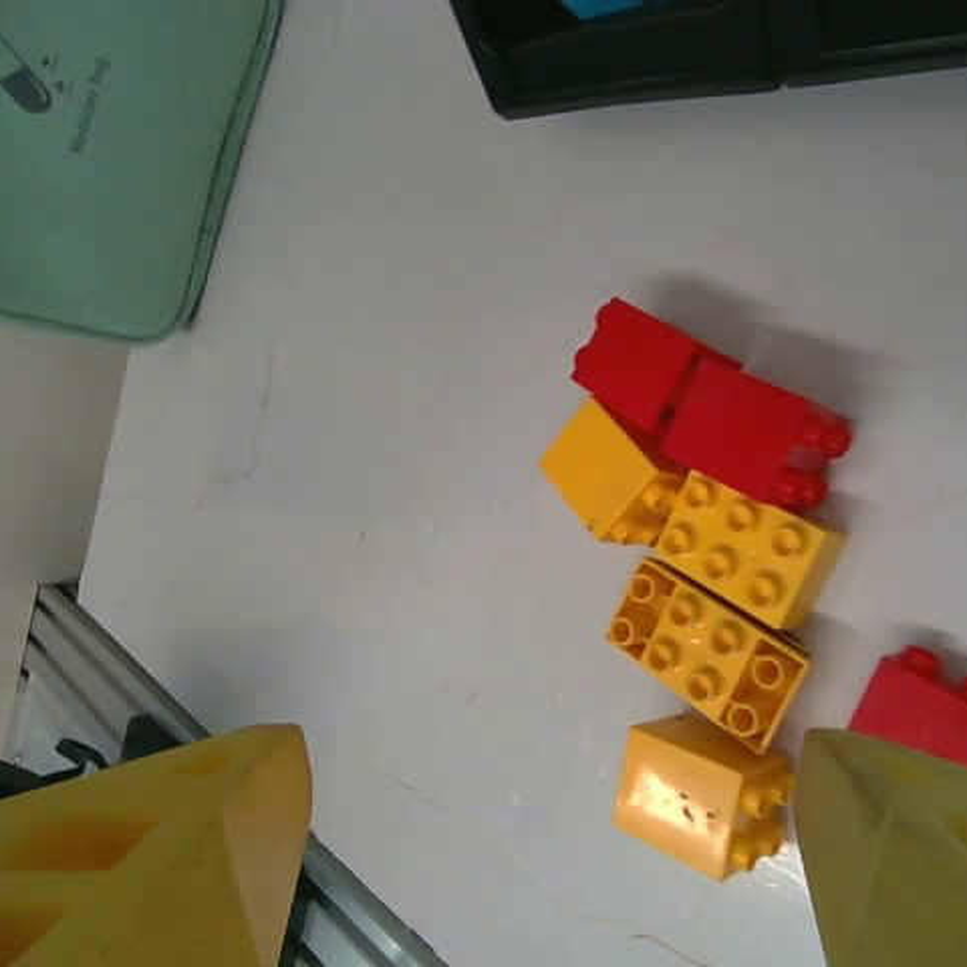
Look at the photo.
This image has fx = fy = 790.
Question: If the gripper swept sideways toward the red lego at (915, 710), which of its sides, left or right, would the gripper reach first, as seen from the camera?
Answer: left

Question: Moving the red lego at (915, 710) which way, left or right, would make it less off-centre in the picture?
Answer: left

